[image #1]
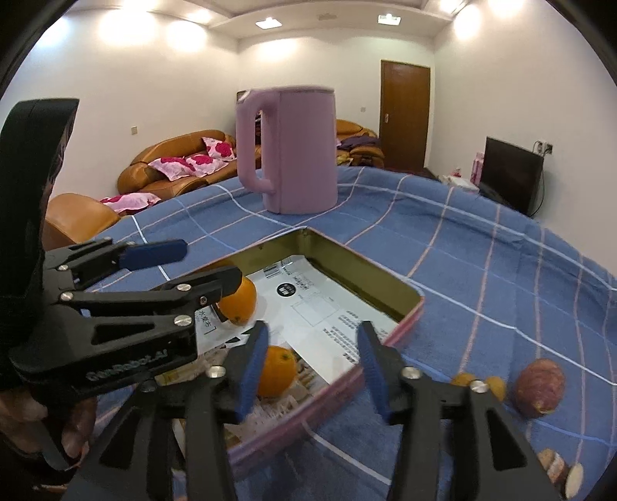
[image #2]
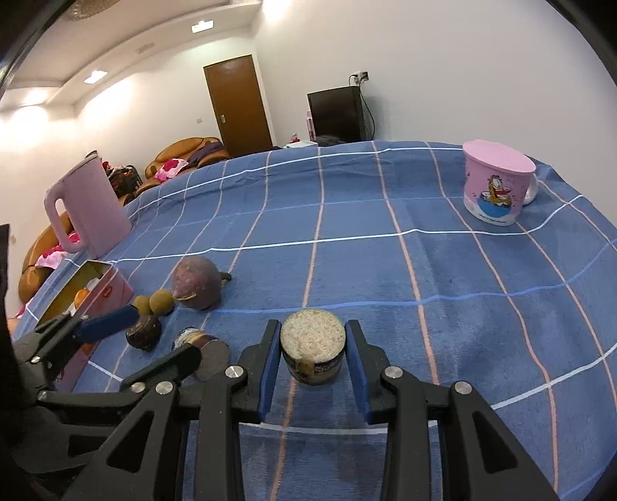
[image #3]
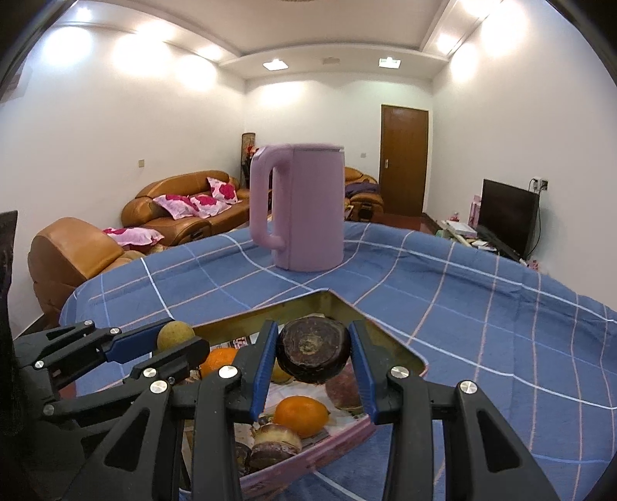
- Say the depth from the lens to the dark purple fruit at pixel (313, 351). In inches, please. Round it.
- 4 inches
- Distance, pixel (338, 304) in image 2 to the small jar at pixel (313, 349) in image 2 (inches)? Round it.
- 3 inches
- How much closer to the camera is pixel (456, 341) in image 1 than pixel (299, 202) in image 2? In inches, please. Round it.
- 6 inches
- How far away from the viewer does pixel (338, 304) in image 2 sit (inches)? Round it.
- 7 inches
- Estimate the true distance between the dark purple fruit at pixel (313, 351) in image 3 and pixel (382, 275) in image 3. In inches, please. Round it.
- 12 inches
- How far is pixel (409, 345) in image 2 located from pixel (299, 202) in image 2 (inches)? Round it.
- 10 inches
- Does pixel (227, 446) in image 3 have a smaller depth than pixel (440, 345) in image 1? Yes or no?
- yes
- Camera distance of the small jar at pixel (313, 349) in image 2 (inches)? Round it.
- 4 inches
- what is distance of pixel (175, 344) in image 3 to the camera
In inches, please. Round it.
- 5 inches
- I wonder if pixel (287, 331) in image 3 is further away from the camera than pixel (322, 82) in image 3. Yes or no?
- no
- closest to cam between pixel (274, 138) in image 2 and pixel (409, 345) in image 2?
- pixel (409, 345) in image 2
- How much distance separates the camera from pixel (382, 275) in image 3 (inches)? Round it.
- 15 inches
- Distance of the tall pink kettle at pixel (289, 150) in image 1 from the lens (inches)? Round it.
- 13 inches
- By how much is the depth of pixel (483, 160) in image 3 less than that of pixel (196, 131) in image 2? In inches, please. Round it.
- 60 inches
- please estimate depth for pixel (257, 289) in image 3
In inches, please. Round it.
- 14 inches
